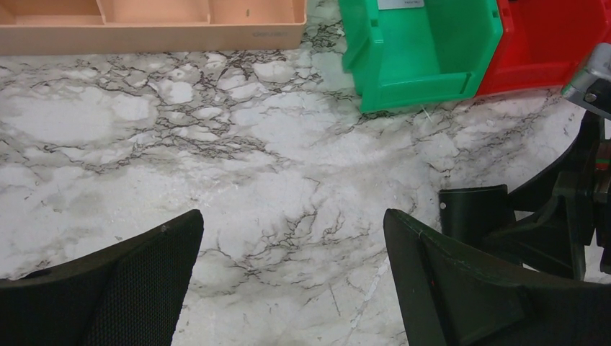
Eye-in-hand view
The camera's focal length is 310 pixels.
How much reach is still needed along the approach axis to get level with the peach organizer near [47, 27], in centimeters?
16.2 centimeters
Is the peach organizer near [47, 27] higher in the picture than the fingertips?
yes
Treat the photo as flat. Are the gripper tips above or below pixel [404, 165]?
below
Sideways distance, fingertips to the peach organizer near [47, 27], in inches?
7.6 inches to the left
